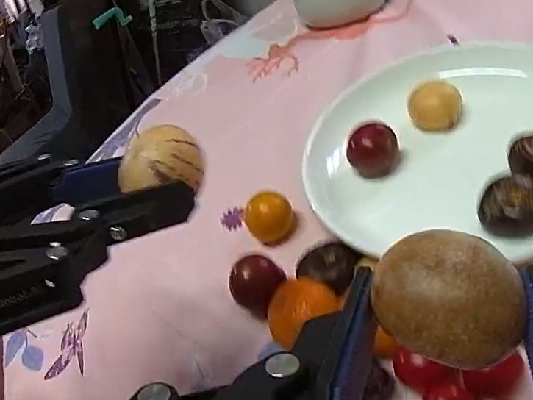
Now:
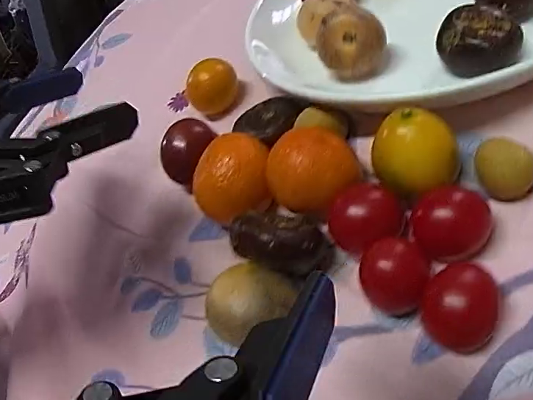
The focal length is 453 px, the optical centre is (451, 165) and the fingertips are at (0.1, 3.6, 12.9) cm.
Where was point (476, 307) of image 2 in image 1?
out of view
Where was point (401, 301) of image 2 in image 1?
out of view
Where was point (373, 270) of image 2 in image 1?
out of view
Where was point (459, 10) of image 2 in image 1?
[498, 183]
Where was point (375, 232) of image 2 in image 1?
[434, 375]
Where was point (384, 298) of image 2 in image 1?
out of view
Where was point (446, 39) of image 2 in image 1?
[487, 208]
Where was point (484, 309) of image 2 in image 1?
out of view
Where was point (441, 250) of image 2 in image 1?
[484, 391]
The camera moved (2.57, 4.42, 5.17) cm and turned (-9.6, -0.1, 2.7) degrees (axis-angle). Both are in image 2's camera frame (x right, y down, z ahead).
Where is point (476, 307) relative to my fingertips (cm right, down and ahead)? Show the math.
Match in image 1: out of view, so can't triangulate
Depth ≈ 14.9 cm
Right of the camera ≈ 0.9 cm
Down from the camera ≈ 4.9 cm
From the fingertips = (right, down, depth) - fingertips = (0.9, 4.9, 14.9) - (0.1, 3.6, 12.9) = (0.8, 1.3, 2.0) cm
Would the fingertips close on that exact spot? no
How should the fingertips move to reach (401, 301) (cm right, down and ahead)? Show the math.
Match in image 1: out of view, so can't triangulate
Depth ≈ 16.2 cm
Right of the camera = (x - centre x) · depth / focal length = (401 - 451) · 16.2 / 453 = -1.8 cm
Down from the camera = (y - centre y) · depth / focal length = (301 - 165) · 16.2 / 453 = 4.9 cm
From the fingertips = (right, down, depth) - fingertips = (-1.8, 4.9, 16.2) - (0.1, 3.6, 12.9) = (-1.9, 1.3, 3.3) cm
Would the fingertips close on that exact spot? no
